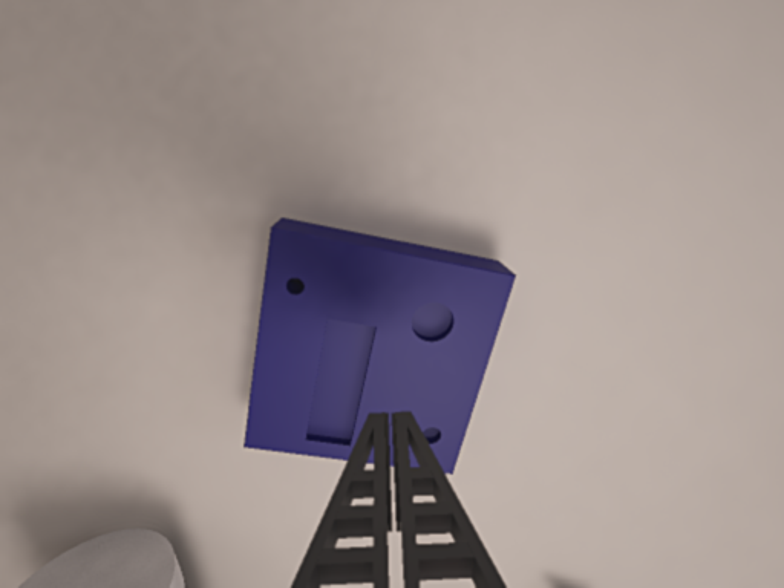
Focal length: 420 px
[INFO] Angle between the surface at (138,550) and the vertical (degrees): 0
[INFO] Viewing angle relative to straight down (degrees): 19
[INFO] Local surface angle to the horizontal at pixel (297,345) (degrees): 0
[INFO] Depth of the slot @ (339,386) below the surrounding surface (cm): 0.4
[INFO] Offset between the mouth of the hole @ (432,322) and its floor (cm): 0.4
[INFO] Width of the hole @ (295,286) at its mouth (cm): 0.6
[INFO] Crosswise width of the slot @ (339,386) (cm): 1.8
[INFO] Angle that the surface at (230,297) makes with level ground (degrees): 0
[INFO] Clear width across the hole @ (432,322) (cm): 1.5
